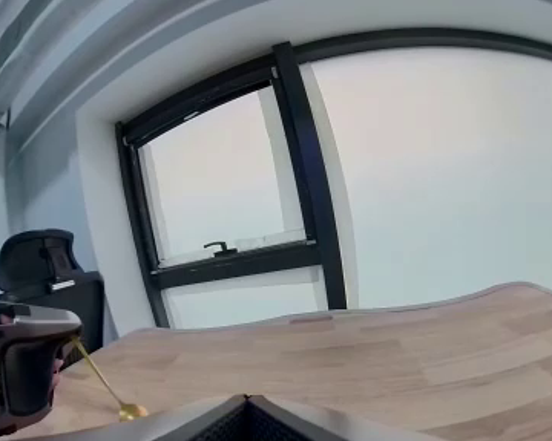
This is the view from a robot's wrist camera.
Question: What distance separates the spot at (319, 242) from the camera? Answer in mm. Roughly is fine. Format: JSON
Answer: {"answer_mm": 873}

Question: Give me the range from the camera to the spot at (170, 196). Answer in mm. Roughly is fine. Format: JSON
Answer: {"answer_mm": 1131}

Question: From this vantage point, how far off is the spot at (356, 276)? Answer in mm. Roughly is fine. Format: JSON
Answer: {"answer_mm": 930}

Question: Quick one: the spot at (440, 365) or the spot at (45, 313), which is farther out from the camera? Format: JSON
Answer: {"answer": "spot at (440, 365)"}

